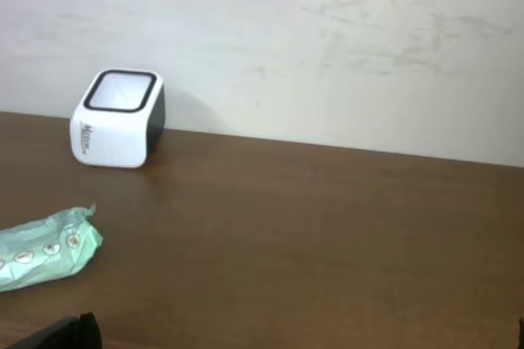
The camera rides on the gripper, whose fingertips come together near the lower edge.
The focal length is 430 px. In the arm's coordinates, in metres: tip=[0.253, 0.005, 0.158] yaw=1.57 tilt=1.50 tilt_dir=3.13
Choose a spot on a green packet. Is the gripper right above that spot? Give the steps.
Green packet: at (33, 254)
Going straight down, the gripper lands: below the image
Error right in the image: about -0.194 m
Error up in the image: about 0.191 m
Image right, in the arm's axes = (cos(yaw), sin(yaw)) = (cos(1.57), sin(1.57)) = (0.001, 1.000)
Image up, in the arm's axes = (-sin(yaw), cos(yaw)) = (-1.000, 0.001)
Move = error right * image right + error up * image up = -0.194 * (0.001, 1.000) + 0.191 * (-1.000, 0.001) = (-0.191, -0.194) m
Goal = tip + move = (0.253, 0.005) + (-0.191, -0.194) = (0.062, -0.189) m
Distance to move = sqrt((-0.191)^2 + (-0.194)^2) = 0.272 m
Lined up (within 0.02 m)? 0.272 >= 0.02, so no
